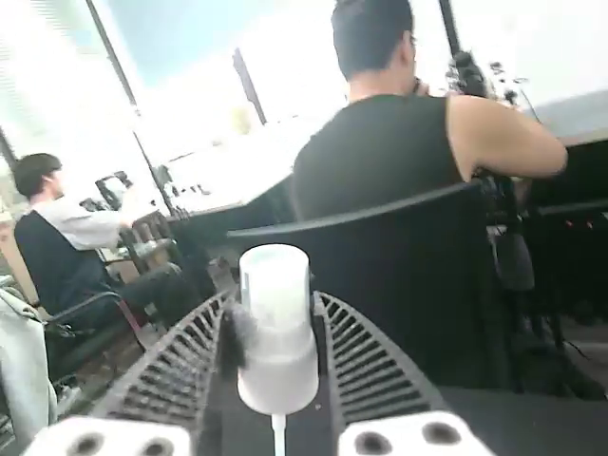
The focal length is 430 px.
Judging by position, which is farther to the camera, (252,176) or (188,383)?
(252,176)

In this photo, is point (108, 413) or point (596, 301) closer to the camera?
point (108, 413)

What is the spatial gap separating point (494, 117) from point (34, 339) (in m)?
1.548

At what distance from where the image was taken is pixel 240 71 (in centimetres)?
256.0

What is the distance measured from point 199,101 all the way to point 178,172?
0.562 metres

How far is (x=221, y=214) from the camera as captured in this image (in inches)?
82.97

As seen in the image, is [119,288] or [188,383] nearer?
[188,383]

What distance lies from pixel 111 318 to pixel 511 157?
1775 millimetres

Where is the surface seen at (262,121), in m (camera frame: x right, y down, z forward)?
(-0.216, -0.618, 2.598)

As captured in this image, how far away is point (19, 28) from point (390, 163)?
314.2 cm

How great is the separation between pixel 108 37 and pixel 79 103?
0.509 m

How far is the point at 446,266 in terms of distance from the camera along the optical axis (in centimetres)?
65.9

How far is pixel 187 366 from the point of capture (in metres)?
0.094

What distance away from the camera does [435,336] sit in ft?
2.301

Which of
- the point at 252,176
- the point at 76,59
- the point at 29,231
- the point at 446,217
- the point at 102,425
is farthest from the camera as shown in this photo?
the point at 76,59

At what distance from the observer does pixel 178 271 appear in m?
2.157

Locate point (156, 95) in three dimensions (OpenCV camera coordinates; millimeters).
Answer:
(-1014, -914, 3086)

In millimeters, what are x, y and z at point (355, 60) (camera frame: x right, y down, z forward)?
(106, -303, 802)

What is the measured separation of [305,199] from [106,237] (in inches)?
57.76

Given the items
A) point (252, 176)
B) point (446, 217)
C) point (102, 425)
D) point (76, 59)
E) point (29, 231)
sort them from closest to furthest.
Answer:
point (102, 425), point (446, 217), point (29, 231), point (252, 176), point (76, 59)

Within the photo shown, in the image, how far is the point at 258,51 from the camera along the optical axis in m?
2.525

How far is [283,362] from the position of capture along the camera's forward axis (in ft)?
0.396

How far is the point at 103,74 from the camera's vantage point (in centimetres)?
323.8
